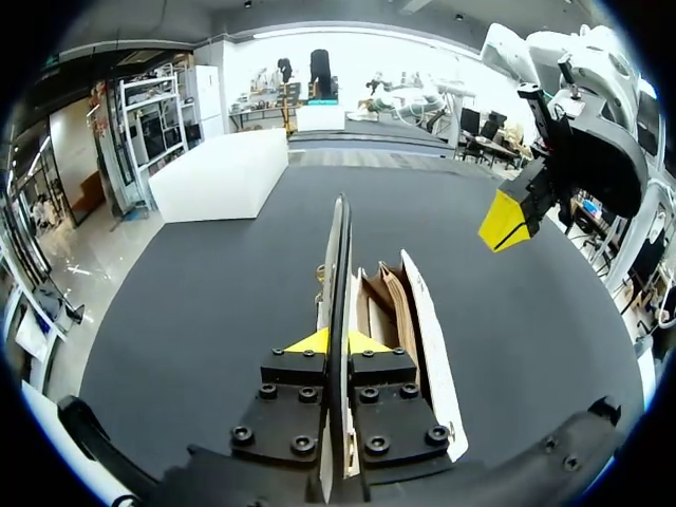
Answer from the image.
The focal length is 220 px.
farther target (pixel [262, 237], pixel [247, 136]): pixel [247, 136]
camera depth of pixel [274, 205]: 55.9 cm
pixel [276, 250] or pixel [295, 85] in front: pixel [276, 250]
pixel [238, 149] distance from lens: 50.6 cm
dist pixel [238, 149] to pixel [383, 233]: 43.1 cm
